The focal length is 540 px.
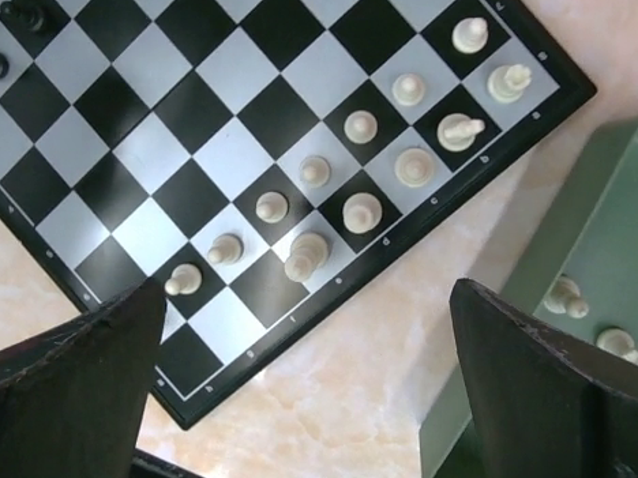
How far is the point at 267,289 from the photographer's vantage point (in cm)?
28.3

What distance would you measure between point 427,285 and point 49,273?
209 mm

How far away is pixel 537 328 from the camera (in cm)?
10.7

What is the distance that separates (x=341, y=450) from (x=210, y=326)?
4.11 inches

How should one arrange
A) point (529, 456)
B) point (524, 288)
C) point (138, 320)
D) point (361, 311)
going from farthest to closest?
1. point (361, 311)
2. point (524, 288)
3. point (138, 320)
4. point (529, 456)

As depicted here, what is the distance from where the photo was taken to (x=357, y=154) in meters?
0.266

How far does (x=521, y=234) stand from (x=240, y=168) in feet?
0.493

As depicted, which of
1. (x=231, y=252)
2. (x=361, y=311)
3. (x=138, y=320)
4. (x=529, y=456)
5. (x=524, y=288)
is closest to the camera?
(x=529, y=456)

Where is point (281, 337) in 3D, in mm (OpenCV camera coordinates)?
(-20, 52, 286)

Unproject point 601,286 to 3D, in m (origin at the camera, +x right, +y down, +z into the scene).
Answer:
(0.147, 0.025, 0.276)

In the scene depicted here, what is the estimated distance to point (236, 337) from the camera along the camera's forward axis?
28.9cm

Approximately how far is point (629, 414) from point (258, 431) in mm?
273

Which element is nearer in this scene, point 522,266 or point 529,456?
point 529,456

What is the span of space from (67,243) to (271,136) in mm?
129

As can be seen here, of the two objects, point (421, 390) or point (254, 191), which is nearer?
point (254, 191)

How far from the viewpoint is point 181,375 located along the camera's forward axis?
0.297m

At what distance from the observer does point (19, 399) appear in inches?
3.00

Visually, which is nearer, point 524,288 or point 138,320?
point 138,320

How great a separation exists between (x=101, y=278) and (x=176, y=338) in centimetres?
5.3

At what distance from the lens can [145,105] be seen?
27.6cm

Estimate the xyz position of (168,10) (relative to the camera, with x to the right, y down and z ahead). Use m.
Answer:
(-0.077, -0.117, 0.267)

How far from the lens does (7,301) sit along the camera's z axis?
32.3 cm

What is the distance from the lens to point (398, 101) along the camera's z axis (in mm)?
257
